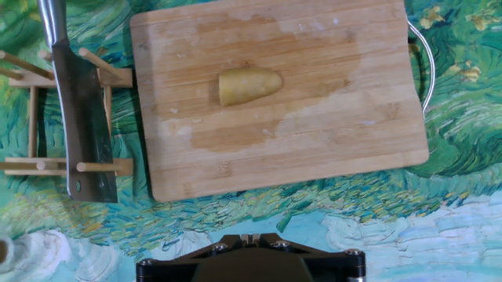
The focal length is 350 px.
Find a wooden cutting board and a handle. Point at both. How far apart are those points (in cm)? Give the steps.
Wooden cutting board: at (337, 126), depth: about 42.7 cm
Handle: at (52, 30), depth: about 36.6 cm
Offset across the image: about 32.3 cm
Depth offset = 42.7 - 36.6 = 6.1 cm
Total distance = sqrt(offset across the image^2 + depth offset^2) = sqrt(32.3^2 + 6.1^2) = 32.9 cm
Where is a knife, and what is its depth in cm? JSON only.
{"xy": [91, 186], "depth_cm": 38.0}
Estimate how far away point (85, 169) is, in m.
0.35
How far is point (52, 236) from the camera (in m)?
0.45
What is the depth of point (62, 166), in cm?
38.6
